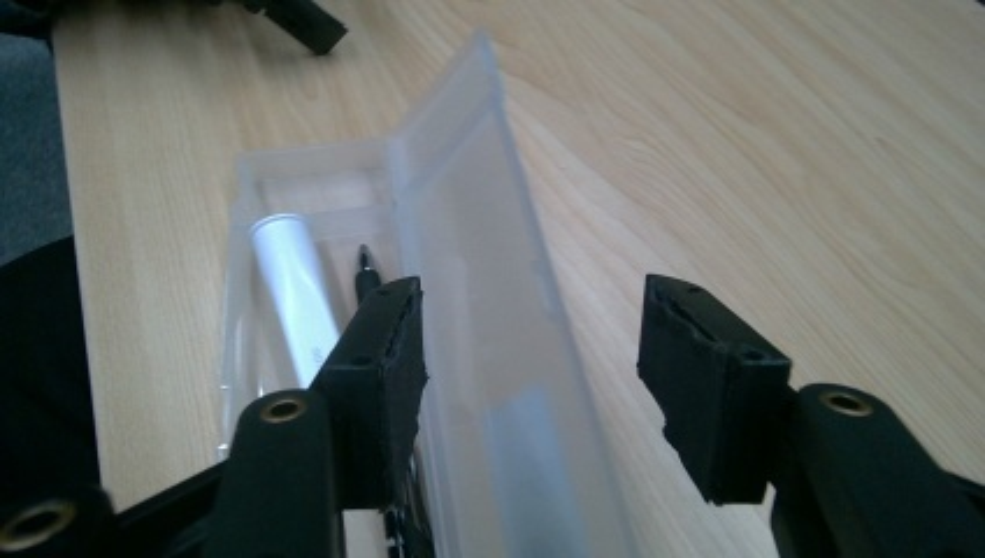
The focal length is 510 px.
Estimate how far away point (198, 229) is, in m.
0.24
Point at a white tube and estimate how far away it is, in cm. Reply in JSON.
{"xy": [289, 261], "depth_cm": 20.4}
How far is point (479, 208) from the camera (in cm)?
25.2
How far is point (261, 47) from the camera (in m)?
0.30
